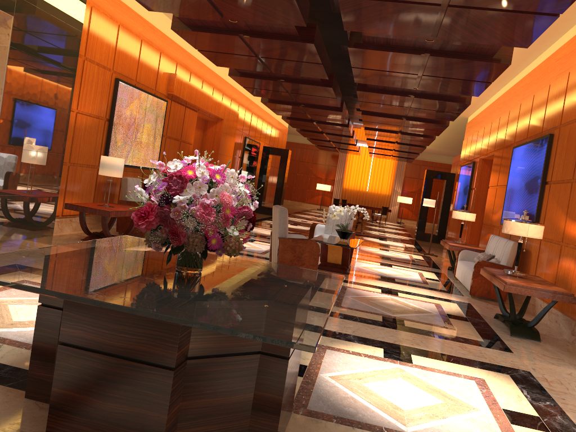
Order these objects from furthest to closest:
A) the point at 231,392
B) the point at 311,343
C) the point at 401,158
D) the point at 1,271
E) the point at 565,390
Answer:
1. the point at 401,158
2. the point at 565,390
3. the point at 231,392
4. the point at 1,271
5. the point at 311,343

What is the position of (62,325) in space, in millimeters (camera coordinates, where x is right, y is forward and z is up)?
(-941, 2076, -539)

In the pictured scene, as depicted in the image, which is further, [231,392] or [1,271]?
[231,392]

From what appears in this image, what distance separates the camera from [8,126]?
6077 millimetres

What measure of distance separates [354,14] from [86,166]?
485 centimetres

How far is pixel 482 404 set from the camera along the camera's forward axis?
11.2 ft

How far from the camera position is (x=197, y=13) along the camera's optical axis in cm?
644

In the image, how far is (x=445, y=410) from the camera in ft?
10.5

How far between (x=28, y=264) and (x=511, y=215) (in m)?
8.08

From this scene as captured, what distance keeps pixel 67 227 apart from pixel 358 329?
16.8 ft

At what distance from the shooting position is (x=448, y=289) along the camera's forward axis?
26.0 ft

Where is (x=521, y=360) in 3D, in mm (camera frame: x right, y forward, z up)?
(2173, 4633, -1526)

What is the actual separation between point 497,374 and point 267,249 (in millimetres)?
5672

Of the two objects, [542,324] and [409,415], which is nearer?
[409,415]

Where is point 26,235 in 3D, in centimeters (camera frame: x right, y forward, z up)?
(-352, 670, -54)

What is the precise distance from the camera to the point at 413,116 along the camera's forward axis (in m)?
11.7

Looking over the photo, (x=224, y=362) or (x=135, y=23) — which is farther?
(x=135, y=23)

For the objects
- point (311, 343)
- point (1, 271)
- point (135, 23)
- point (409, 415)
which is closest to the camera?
point (311, 343)

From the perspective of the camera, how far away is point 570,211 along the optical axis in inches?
242

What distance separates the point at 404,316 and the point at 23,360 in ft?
13.0

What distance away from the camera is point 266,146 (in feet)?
60.3

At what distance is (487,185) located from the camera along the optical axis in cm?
1244

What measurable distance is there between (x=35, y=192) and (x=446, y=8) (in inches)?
222
